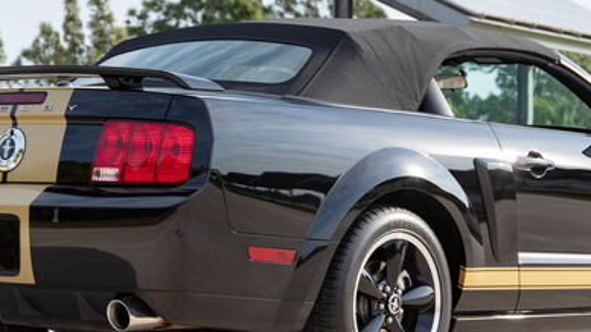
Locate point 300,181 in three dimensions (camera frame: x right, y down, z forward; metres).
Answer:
(0.02, 0.05, 4.66)

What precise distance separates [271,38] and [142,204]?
4.29 ft

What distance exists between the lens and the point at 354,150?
4860 millimetres

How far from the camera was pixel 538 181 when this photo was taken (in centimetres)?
559

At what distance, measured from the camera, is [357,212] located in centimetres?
485

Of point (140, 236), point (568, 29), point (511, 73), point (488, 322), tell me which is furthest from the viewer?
point (568, 29)

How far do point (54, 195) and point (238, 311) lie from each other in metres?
0.71

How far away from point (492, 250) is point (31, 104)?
1864 mm

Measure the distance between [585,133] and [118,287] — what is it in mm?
2537

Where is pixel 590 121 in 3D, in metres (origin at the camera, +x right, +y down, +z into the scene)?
(1.42, -0.22, 6.64)

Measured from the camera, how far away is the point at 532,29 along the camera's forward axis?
58.3 feet

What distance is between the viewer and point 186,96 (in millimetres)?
4519

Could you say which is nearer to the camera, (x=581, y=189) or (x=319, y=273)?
(x=319, y=273)

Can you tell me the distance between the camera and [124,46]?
6.35 m

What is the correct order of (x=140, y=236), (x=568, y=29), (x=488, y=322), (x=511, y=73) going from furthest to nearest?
1. (x=568, y=29)
2. (x=511, y=73)
3. (x=488, y=322)
4. (x=140, y=236)

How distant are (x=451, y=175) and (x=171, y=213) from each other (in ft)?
4.29

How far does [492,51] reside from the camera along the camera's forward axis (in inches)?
229

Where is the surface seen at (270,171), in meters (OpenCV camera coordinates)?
(-0.08, 0.02, 4.58)

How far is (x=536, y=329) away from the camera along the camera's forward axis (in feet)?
18.6

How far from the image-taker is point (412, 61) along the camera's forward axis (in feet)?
17.9

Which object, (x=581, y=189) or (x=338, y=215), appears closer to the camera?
(x=338, y=215)

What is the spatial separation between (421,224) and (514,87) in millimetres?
10750
